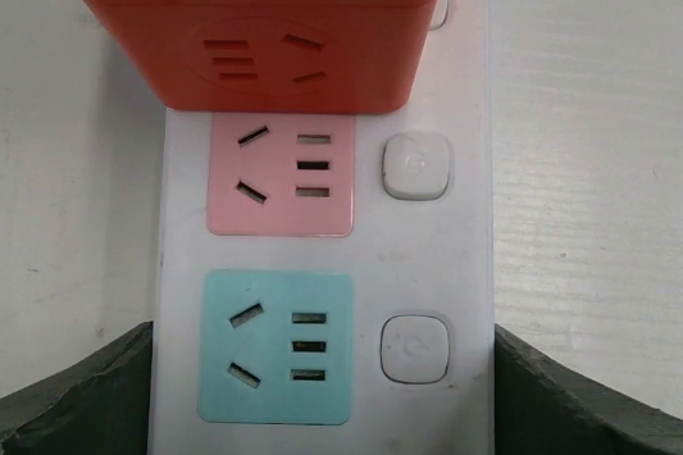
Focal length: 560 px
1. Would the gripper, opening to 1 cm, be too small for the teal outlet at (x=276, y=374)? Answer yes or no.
Yes
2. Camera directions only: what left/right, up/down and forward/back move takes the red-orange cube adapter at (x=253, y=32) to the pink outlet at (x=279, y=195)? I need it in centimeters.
0.2 cm to the right / 2.5 cm down / 2.8 cm forward
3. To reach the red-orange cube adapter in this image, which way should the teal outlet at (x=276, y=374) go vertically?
Up
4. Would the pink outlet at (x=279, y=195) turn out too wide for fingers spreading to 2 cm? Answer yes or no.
Yes
